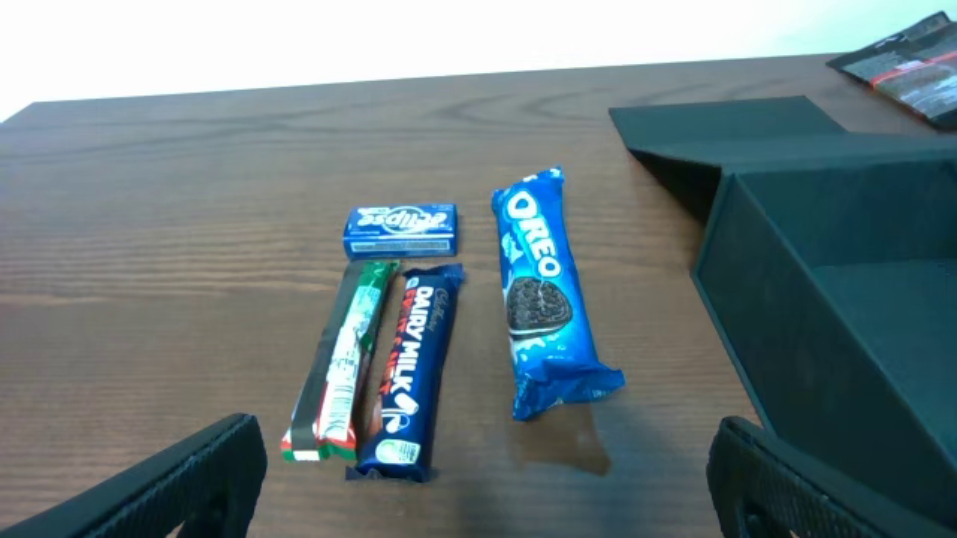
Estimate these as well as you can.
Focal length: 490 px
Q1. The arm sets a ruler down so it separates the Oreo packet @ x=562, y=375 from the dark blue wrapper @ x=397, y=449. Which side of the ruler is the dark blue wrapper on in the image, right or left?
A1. left

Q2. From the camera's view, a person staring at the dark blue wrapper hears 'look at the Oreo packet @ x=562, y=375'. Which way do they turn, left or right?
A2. right

